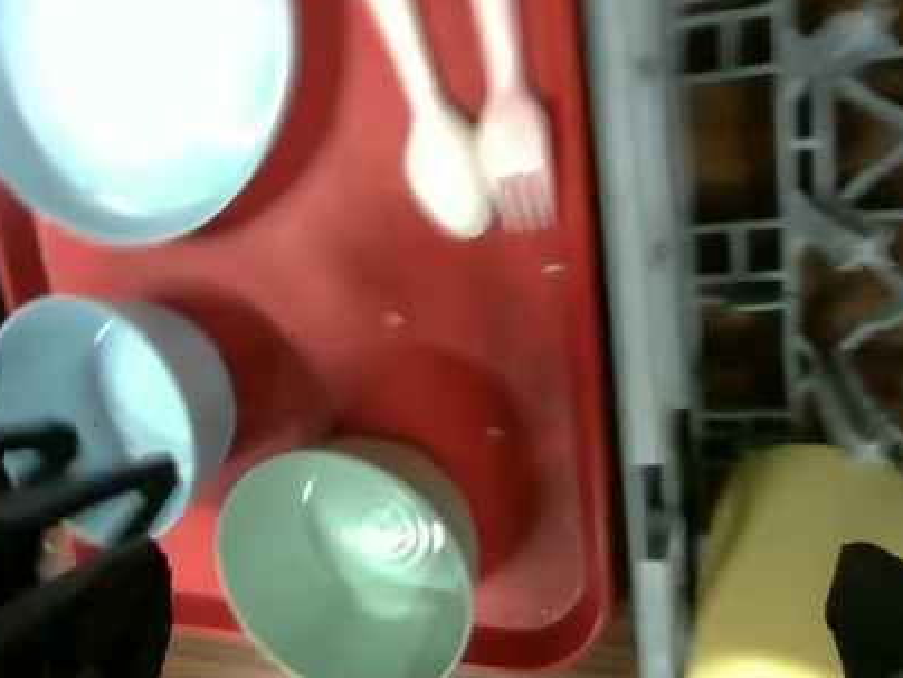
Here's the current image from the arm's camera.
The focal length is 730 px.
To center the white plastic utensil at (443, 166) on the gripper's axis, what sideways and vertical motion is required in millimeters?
For the TCP to aim directly at the white plastic utensil at (443, 166), the required in-plane correction is 23 millimeters to the left and 2 millimeters up.
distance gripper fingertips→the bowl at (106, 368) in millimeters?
The distance from the fingertips to the bowl at (106, 368) is 340 millimeters.
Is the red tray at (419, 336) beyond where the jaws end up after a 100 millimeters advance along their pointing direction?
yes
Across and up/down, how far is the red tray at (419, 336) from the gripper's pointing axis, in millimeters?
Aligning the claw with the red tray at (419, 336) in the gripper's own frame takes 36 millimeters to the left and 72 millimeters down.
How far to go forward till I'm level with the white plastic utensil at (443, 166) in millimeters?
The white plastic utensil at (443, 166) lies ahead of the gripper tips, along the gripper axis, by 215 millimeters.
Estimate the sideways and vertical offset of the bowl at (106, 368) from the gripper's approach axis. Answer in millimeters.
To line the gripper up with the bowl at (106, 368) in its own frame, it should move 202 millimeters to the left and 110 millimeters down.
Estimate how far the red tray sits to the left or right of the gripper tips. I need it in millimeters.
The side offset from the fingertips to the red tray works out to 36 millimeters to the left.
